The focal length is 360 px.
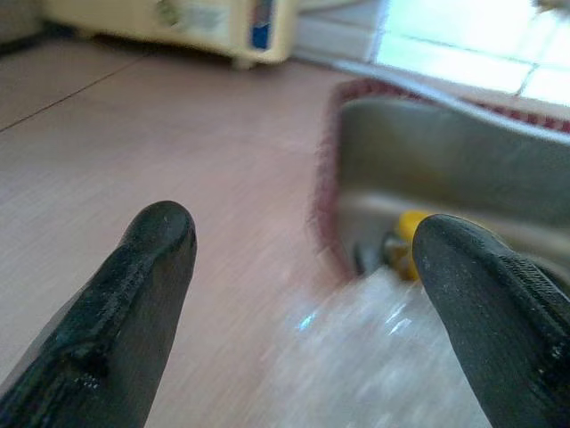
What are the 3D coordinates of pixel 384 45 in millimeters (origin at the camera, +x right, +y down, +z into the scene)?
(117, -208, 440)

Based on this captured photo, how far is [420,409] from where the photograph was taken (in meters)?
0.089

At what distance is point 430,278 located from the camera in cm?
9.6

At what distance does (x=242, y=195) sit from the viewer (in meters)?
0.200

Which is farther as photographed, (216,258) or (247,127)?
(247,127)

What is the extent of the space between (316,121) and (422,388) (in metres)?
0.231

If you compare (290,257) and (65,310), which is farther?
(290,257)

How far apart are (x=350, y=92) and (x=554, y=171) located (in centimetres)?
25.3

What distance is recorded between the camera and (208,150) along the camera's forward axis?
0.753ft

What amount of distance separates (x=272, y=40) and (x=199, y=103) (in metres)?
0.087

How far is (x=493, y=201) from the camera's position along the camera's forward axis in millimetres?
437

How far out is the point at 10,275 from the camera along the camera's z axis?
137 millimetres

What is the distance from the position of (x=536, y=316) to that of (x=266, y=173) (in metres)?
0.176

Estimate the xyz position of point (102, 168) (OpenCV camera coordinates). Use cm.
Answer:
(-10.4, -2.5, 19.7)

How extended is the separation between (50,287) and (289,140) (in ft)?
0.568

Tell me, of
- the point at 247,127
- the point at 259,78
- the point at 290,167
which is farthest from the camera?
the point at 259,78

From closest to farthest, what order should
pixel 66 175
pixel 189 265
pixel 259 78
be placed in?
pixel 189 265, pixel 66 175, pixel 259 78

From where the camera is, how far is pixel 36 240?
0.497 ft

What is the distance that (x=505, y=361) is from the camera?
2.59 inches

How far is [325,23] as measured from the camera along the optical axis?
1.414 feet

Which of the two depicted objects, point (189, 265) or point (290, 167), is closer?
point (189, 265)

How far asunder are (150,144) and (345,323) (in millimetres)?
172

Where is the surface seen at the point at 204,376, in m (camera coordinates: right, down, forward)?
(-0.029, 0.055, 0.120)
